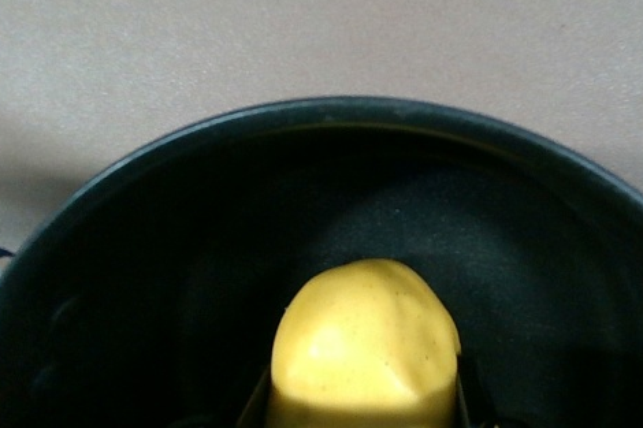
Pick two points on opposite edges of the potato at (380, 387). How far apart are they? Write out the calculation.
Actual span ≈ 5.1 cm
Edges: (270, 387), (460, 387)
Span in the image = 460 - 270 = 190 px
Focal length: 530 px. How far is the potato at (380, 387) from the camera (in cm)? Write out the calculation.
Depth = focal length × actual span / span in the image = 530 × 5.1 / 190 = 14.2 cm
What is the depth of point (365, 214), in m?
0.17
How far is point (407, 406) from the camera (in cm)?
13.2
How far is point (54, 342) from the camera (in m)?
0.12
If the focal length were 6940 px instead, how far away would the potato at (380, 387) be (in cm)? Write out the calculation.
Depth = focal length × actual span / span in the image = 6940 × 5.1 / 190 = 186.3 cm
